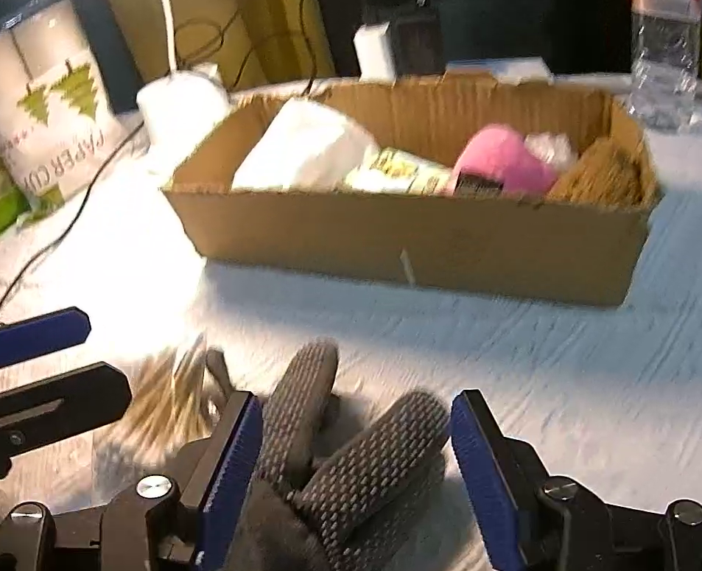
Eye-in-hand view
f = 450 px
Would you say the pink toy @ (499, 160) or the spot at pixel (696, 177) is farther from the camera? The spot at pixel (696, 177).
How far does the camera sit from the box @ (420, 241)? 20.7 cm.
Guess how far the white cloth @ (693, 426) is from the lens. 14.6 cm.
Could you estimate how far the spot at pixel (159, 91) is from the camera? 40.3 cm.
which one is more distant the spot at pixel (630, 278) or the grey slippers @ (356, 485) The spot at pixel (630, 278).
Who is nearer to the camera, the spot at pixel (20, 46) or the spot at pixel (524, 289)? The spot at pixel (524, 289).
